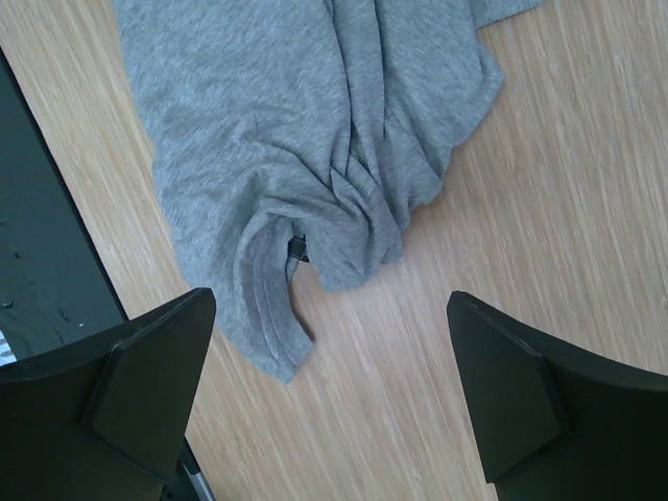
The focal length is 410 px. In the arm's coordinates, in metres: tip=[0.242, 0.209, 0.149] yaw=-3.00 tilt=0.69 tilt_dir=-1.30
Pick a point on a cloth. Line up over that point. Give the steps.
Cloth: at (305, 117)
Spot straight below the gripper: (348, 248)
Error right in the picture ≈ -0.028 m
Error up in the picture ≈ 0.079 m
Picture right, in the arm's axes = (cos(yaw), sin(yaw)) = (cos(-3.00), sin(-3.00)) = (-0.990, -0.141)
Picture up, in the arm's axes = (-sin(yaw), cos(yaw)) = (0.141, -0.990)
Move = error right × picture right + error up × picture up = -0.028 × (-0.990, -0.141) + 0.079 × (0.141, -0.990) = (0.039, -0.074) m
New position = tip + move = (0.242, 0.209) + (0.039, -0.074) = (0.281, 0.135) m
Distance to move = √(0.039² + (-0.074)²) = 0.084 m
Already lined up (within 0.02 m)? 0.084 ≥ 0.02, so no
